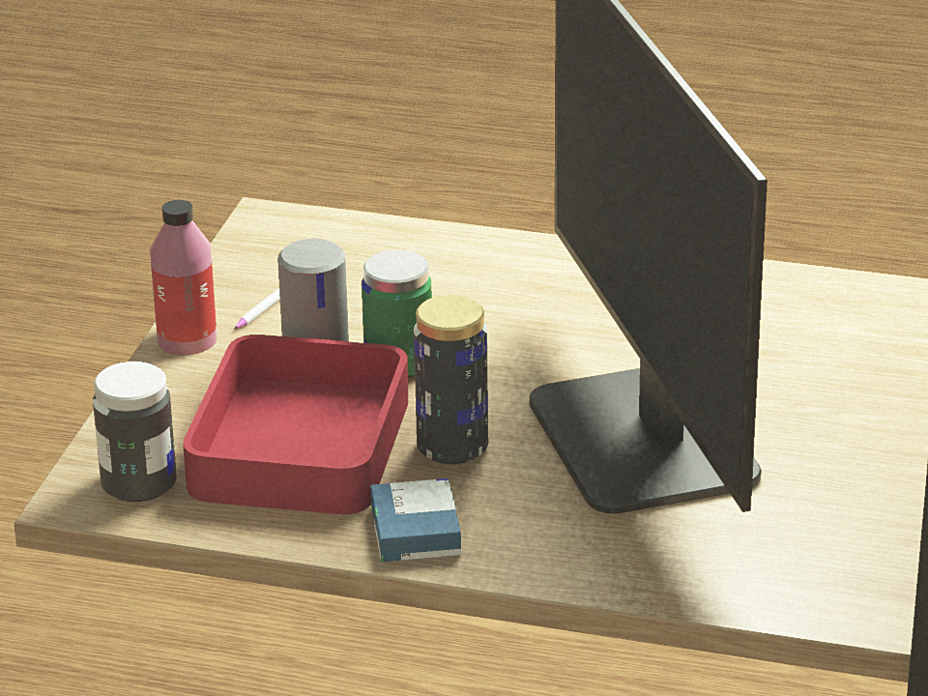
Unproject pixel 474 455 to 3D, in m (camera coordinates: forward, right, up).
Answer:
(2.617, 0.009, -0.101)

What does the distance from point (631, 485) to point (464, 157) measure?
2141mm

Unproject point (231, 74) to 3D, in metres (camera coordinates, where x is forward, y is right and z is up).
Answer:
(4.935, -0.410, 0.482)

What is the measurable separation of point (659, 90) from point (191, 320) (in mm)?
596

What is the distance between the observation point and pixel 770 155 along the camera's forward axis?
4.649 meters

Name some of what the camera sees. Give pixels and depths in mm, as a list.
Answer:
- bin (297, 423): 2678 mm
- jar (393, 299): 2698 mm

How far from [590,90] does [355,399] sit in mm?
379

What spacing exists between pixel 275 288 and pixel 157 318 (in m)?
0.162

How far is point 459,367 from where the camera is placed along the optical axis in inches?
100.77

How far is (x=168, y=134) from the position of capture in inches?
186.65

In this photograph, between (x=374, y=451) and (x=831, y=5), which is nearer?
(x=374, y=451)

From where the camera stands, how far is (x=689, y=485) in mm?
2568

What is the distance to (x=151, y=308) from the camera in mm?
4248

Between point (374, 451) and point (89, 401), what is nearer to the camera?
point (374, 451)

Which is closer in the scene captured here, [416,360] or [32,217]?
[416,360]

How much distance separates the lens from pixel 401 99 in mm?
4845

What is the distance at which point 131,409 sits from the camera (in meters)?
2.519

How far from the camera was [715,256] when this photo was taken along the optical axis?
2.350 meters
